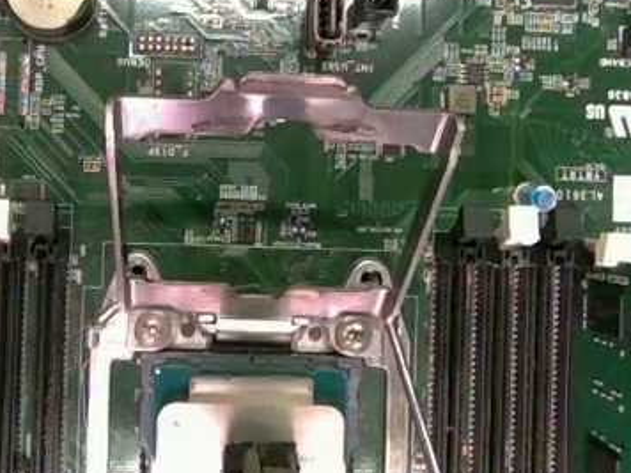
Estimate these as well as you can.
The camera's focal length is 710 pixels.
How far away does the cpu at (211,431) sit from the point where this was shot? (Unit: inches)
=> 6.4 in
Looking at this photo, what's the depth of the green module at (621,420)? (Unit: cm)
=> 16.1 cm
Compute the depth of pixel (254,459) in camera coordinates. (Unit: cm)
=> 15.0 cm
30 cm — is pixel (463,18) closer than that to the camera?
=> yes
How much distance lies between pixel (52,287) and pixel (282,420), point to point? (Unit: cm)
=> 6.2 cm
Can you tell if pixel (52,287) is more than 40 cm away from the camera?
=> no
